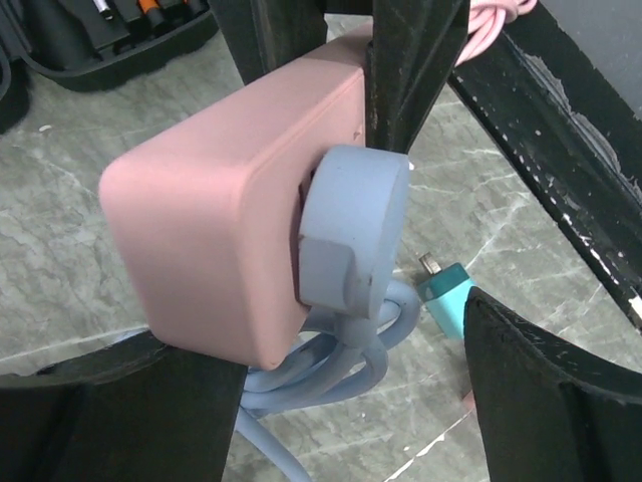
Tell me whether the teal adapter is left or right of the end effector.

right

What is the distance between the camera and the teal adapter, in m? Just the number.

0.276

